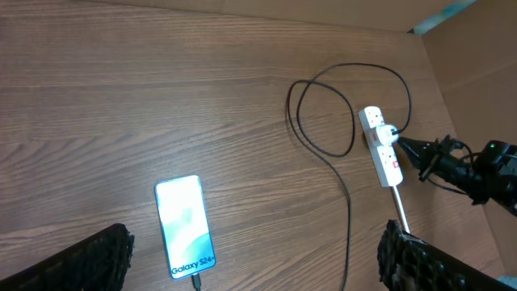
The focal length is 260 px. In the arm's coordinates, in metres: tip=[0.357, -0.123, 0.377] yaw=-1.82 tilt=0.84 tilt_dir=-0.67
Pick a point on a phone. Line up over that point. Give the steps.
Phone: pixel (182, 212)
Spot straight below the gripper: (158, 226)
Offset right in the image ≈ 0.036 m
Offset up in the image ≈ 0.022 m
Image right, in the arm's axes = (cos(yaw), sin(yaw)) = (cos(-1.82), sin(-1.82)) = (-0.247, -0.969)
Image up, in the arm's axes = (-sin(yaw), cos(yaw)) = (0.969, -0.247)
Move = offset right × image right + offset up × image up = 0.036 × (-0.247, -0.969) + 0.022 × (0.969, -0.247) = (0.012, -0.040) m
New position = tip + move = (0.357, -0.123) + (0.012, -0.040) = (0.369, -0.163) m
Length of the move = √(0.012² + (-0.040)²) = 0.042 m
Lined up before moving (within 0.02 m)? 0.042 ≥ 0.02, so no
